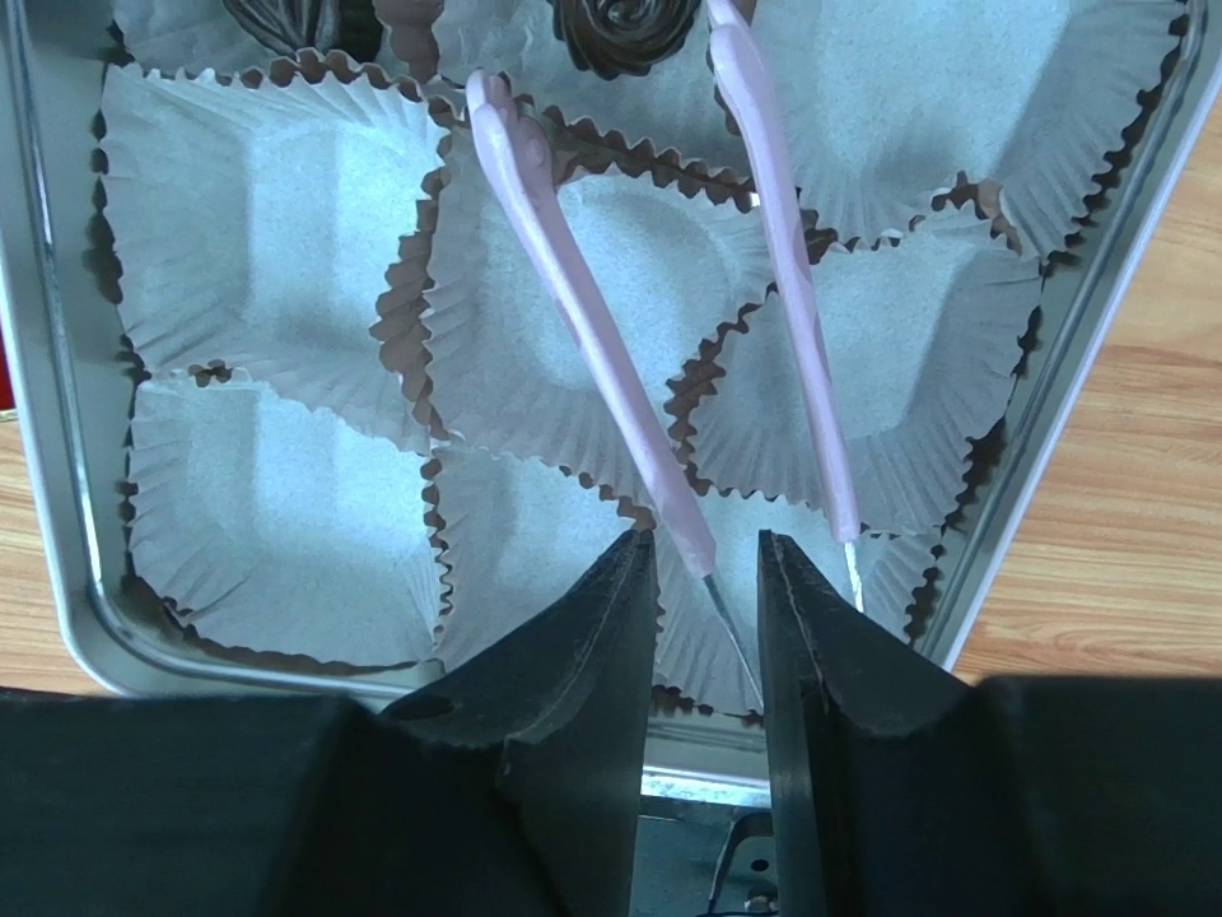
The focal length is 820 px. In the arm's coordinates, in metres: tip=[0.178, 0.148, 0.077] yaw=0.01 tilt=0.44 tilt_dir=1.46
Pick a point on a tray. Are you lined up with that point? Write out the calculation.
Tray: pixel (35, 46)
Where the gripper would land: (696, 469)
Error right in the picture ≈ -0.103 m
Error up in the picture ≈ 0.084 m
Picture right, in the arm's axes = (cos(yaw), sin(yaw)) = (cos(0.01), sin(0.01)) = (1.000, 0.010)
Picture up, in the arm's axes = (-sin(yaw), cos(yaw)) = (-0.010, 1.000)
Move = error right · picture right + error up · picture up = -0.103 · (1.000, 0.010) + 0.084 · (-0.010, 1.000) = (-0.104, 0.083) m
Target = tip + move = (0.178, 0.148) + (-0.104, 0.083) = (0.074, 0.231) m
Length of the move = √((-0.104)² + 0.083²) = 0.133 m
Lined up (within 0.02 m)? 0.133 ≥ 0.02, so no
